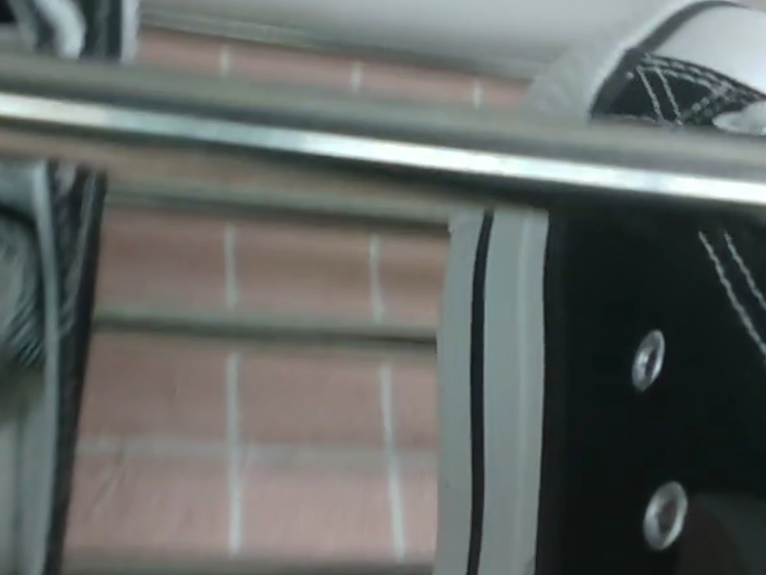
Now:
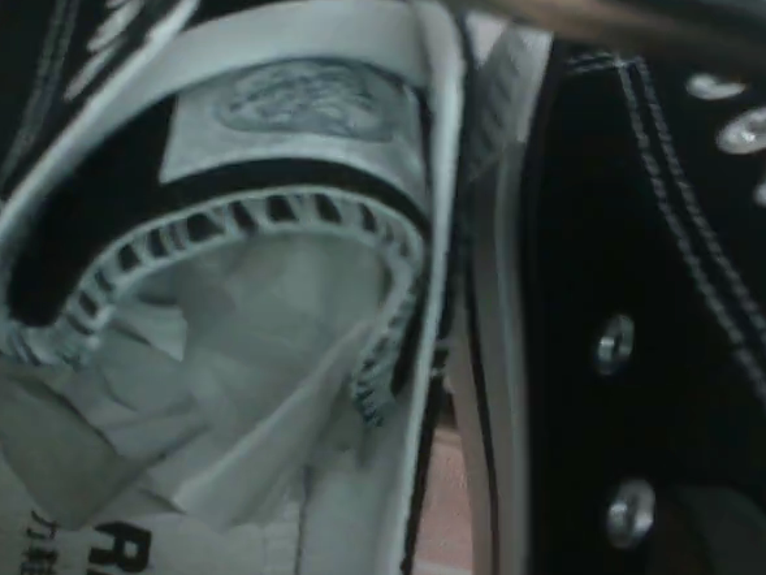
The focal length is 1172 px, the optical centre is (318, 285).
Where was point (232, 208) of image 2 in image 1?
out of view
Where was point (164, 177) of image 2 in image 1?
out of view
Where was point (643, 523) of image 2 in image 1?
on the gripper
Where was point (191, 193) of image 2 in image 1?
out of view
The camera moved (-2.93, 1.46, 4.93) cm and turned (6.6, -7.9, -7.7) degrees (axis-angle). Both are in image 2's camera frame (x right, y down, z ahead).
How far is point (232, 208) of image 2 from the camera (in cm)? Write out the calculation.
Match in image 1: out of view, so can't triangulate
Depth: about 12.4 cm
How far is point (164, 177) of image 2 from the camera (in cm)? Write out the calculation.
Match in image 1: out of view, so can't triangulate
Depth: about 12.7 cm
